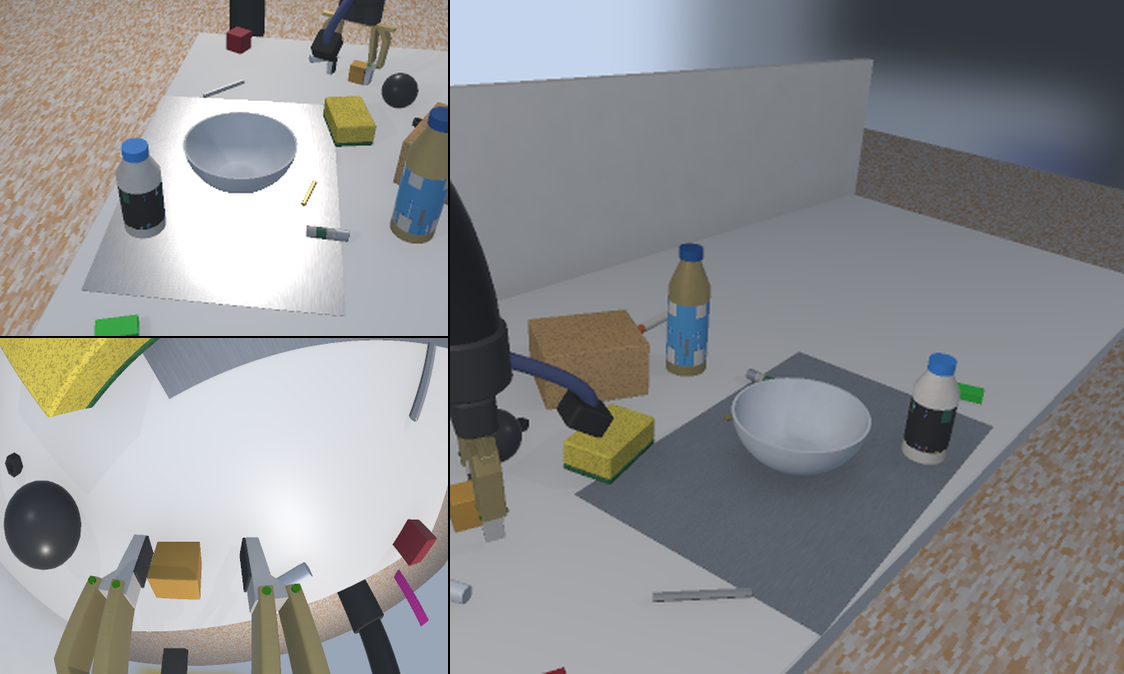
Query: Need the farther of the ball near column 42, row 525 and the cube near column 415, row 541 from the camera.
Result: the cube
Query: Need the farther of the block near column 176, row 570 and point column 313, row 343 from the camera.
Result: the block near column 176, row 570
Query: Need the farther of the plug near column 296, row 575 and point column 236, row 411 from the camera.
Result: the plug near column 296, row 575
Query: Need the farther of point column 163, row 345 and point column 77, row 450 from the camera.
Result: point column 77, row 450
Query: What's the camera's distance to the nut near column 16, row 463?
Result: roughly 0.072 meters
